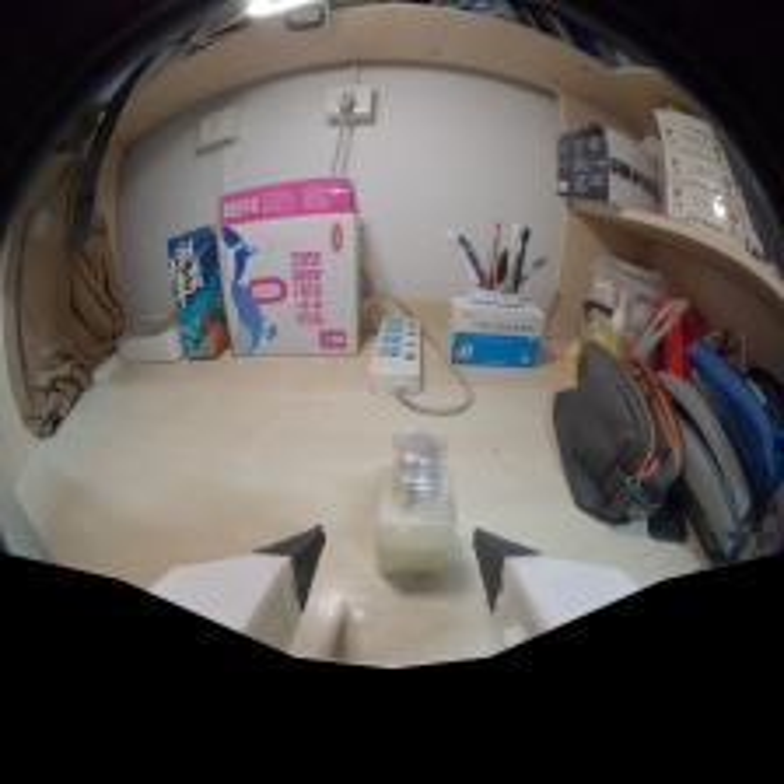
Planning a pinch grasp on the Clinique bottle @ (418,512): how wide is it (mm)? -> around 43 millimetres
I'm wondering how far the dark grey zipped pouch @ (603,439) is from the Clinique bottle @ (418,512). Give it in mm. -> around 188 millimetres
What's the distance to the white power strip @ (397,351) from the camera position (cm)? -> around 43.0 centimetres
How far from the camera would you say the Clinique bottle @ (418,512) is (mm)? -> around 165 millimetres
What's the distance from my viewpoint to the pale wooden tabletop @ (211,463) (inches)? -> around 11.0 inches
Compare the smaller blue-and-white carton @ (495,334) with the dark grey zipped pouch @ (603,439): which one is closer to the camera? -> the dark grey zipped pouch
